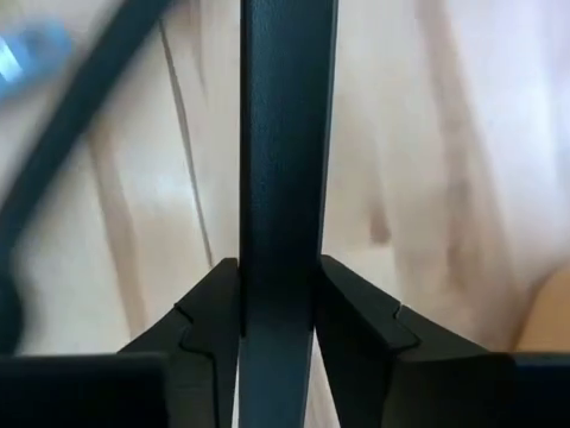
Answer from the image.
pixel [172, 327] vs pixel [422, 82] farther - Pixel [422, 82].
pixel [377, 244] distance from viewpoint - 0.192 m.
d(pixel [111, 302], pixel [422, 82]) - 0.180 m.
